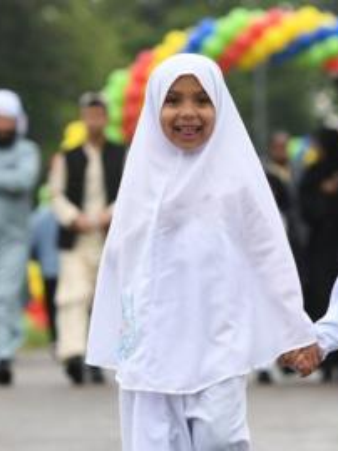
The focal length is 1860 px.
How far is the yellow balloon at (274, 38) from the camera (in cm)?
2020.3
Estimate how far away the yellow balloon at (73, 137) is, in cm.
2008.6
